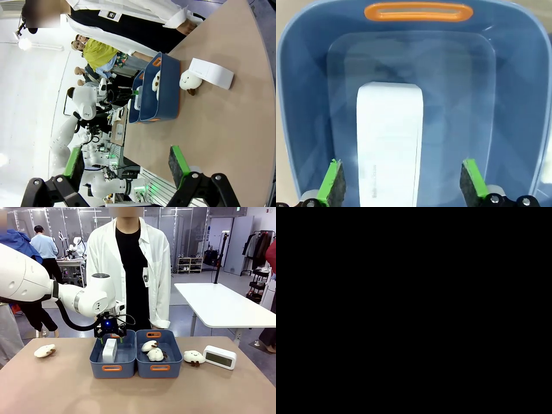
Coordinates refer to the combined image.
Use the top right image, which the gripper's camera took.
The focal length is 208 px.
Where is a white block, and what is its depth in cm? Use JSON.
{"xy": [390, 157], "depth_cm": 15.5}
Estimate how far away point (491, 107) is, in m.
0.234
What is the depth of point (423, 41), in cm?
21.5
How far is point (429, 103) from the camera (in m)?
0.231
